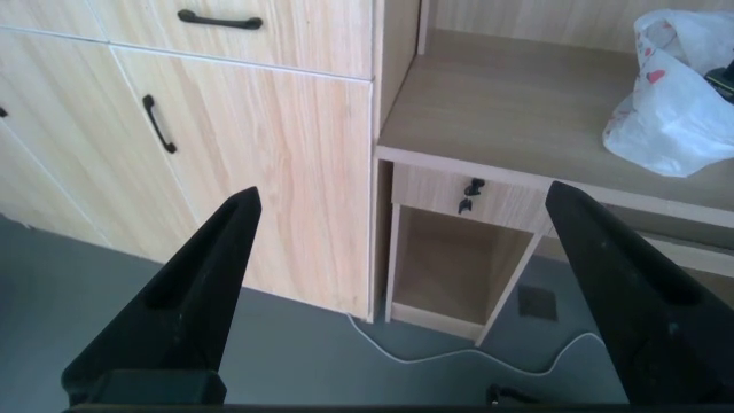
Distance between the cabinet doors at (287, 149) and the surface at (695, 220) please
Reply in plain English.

The straight-line distance between the cabinet doors at (287, 149) and the surface at (695, 220) is 68.4 cm.

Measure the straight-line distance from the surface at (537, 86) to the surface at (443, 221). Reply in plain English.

The actual distance between the surface at (537, 86) and the surface at (443, 221) is close to 56.3 cm.

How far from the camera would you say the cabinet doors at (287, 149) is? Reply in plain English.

The cabinet doors at (287, 149) sit 67.2 cm from the camera.

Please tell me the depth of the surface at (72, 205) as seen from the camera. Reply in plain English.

The z-distance from the camera to the surface at (72, 205) is 105.4 cm.

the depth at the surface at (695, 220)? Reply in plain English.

The camera's distance to the surface at (695, 220) comes out to 59.9 cm.

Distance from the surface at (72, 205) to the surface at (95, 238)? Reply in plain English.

In the real scene, the surface at (95, 238) and the surface at (72, 205) are separated by 15.5 cm, point to point.

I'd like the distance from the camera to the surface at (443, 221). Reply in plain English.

The depth of the surface at (443, 221) is 121.4 cm.

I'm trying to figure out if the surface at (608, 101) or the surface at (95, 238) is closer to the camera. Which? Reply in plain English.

The nearer to the camera, of the surface at (608, 101) and the surface at (95, 238), is the surface at (608, 101).

